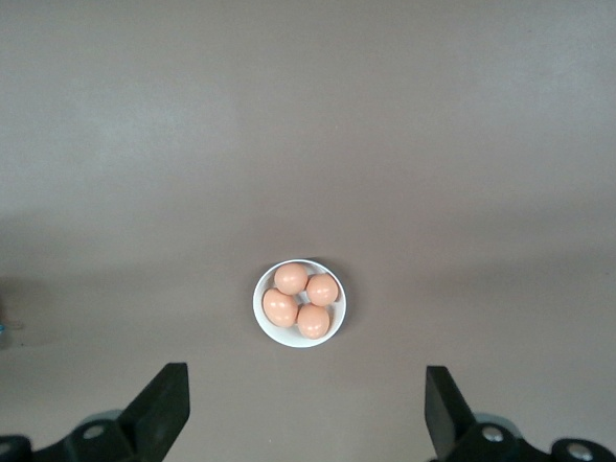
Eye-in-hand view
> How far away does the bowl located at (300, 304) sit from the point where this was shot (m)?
0.538 metres
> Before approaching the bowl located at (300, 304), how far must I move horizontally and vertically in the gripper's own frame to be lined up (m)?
left: 0.034 metres, then down: 0.086 metres
